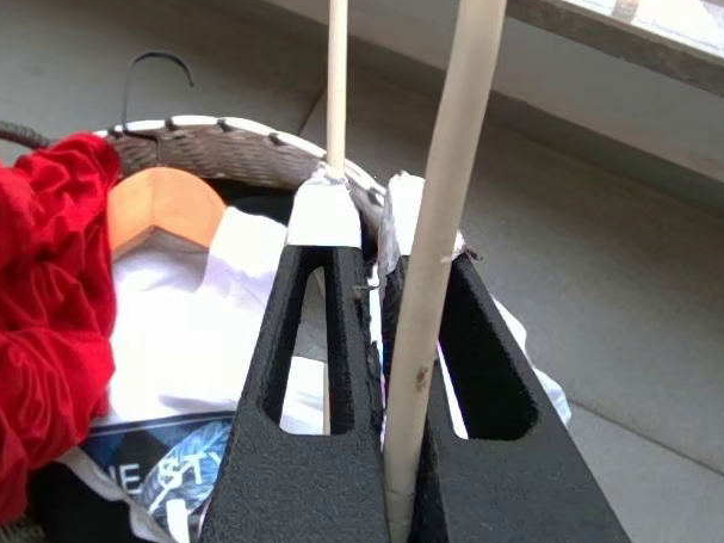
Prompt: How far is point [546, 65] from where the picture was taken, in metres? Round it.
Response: 0.66

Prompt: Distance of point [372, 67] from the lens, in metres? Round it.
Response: 0.84

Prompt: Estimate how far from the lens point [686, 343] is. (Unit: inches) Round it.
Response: 30

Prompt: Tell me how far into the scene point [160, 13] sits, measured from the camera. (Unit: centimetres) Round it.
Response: 90

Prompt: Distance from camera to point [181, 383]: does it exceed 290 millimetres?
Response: yes

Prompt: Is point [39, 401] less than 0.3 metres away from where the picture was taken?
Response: no

